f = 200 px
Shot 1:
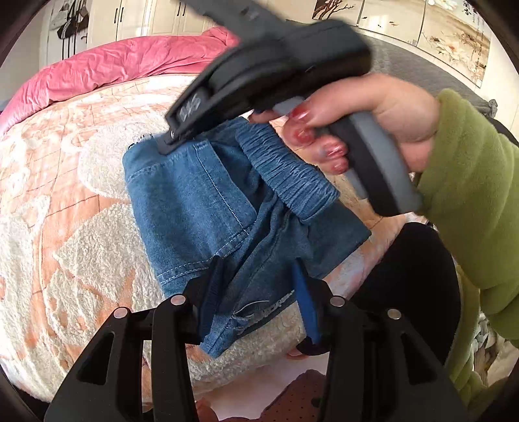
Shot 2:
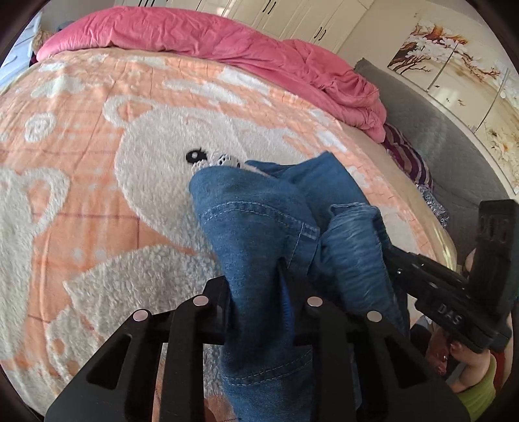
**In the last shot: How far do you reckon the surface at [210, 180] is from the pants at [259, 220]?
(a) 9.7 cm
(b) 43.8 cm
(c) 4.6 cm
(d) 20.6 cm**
(c) 4.6 cm

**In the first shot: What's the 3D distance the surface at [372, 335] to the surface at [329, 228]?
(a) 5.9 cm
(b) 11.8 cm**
(b) 11.8 cm

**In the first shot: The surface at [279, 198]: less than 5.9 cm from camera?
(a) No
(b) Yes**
(a) No

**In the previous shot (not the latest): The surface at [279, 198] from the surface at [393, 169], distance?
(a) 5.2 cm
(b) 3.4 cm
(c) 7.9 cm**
(c) 7.9 cm

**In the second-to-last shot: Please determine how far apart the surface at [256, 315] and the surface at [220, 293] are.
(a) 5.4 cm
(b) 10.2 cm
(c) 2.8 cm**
(c) 2.8 cm

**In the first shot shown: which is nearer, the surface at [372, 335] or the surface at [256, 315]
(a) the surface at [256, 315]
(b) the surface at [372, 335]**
(b) the surface at [372, 335]

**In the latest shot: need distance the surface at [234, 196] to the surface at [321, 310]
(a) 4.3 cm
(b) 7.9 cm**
(b) 7.9 cm

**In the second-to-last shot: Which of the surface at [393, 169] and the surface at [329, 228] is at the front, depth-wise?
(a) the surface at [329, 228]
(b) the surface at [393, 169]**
(b) the surface at [393, 169]

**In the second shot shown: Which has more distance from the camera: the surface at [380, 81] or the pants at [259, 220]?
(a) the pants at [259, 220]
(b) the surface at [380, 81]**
(b) the surface at [380, 81]

